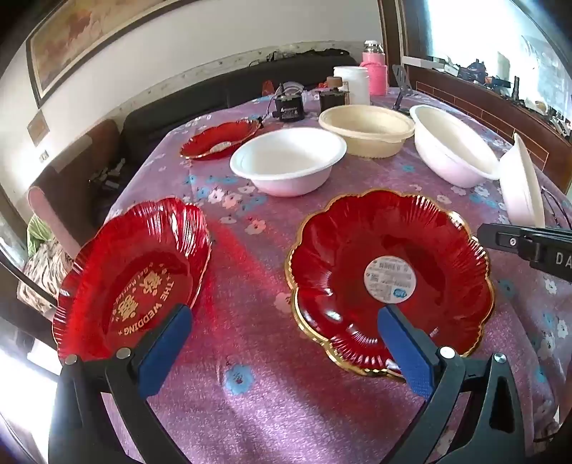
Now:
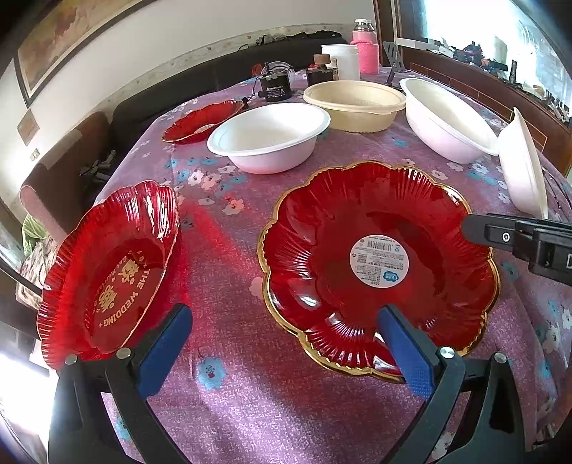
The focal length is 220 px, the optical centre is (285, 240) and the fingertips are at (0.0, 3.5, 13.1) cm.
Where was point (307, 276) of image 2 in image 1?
[328, 292]
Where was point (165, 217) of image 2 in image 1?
[190, 234]
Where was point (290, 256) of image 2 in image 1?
[314, 275]
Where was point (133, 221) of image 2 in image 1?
[155, 234]
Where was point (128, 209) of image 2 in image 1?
[150, 223]
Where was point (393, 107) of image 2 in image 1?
[403, 135]
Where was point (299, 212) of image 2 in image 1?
[320, 235]
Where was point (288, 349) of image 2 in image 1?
[311, 356]
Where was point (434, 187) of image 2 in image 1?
[439, 213]
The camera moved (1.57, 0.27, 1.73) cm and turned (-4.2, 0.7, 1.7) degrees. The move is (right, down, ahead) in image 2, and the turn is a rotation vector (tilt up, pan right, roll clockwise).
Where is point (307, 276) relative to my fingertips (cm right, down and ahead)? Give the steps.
In image 1: (328, 292)
Lens distortion: too large to triangulate
Depth by eye ≈ 13.9 cm
Right of the camera = (x − centre x) × depth / focal length = (307 − 285) × 13.9 / 220 = 1.4 cm
Down from the camera = (y − centre y) × depth / focal length = (276 − 240) × 13.9 / 220 = 2.3 cm
From the fingertips = (right, down, depth) − fingertips = (1.4, 2.3, 13.9) − (0.0, 3.5, 13.1) = (1.4, -1.2, 0.8) cm
Would the fingertips close on that exact spot? maybe
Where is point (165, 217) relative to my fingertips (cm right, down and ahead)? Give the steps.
In image 1: (190, 234)
Lens distortion: too large to triangulate
Depth by eye ≈ 16.7 cm
Right of the camera ≈ -10.2 cm
Down from the camera ≈ -1.9 cm
From the fingertips = (right, down, depth) − fingertips = (-10.2, -1.9, 16.7) − (0.0, 3.5, 13.1) = (-10.2, -5.4, 3.6) cm
Would the fingertips close on that exact spot? no
